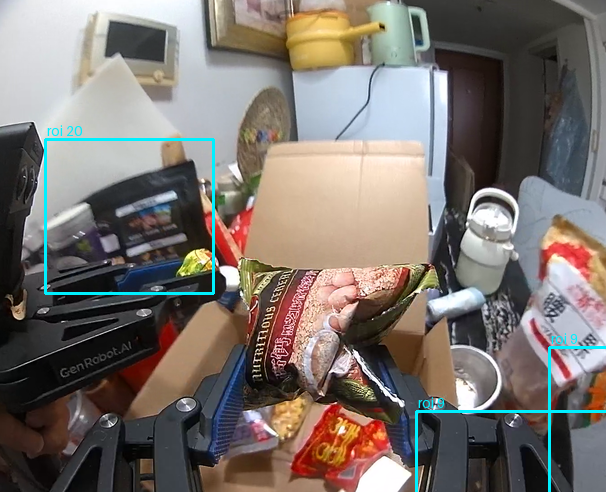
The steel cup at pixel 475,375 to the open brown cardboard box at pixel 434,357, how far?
~11.6 cm.
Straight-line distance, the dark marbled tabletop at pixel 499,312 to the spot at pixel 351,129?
~70.3 cm.
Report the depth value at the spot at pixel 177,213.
~31.7 cm.
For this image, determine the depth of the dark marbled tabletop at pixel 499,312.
~39.9 cm.
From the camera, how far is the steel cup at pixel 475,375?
~27.7 cm.
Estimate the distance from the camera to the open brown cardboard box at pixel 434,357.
~23.3 cm.
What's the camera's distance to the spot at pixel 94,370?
~7.4 cm.
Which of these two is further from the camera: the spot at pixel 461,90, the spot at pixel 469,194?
The spot at pixel 461,90.
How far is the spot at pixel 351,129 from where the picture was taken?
~85.2 cm.
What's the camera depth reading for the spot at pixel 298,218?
~35.2 cm.
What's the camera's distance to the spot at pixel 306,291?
~9.8 cm.
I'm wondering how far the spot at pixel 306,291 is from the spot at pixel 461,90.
~380.8 cm.
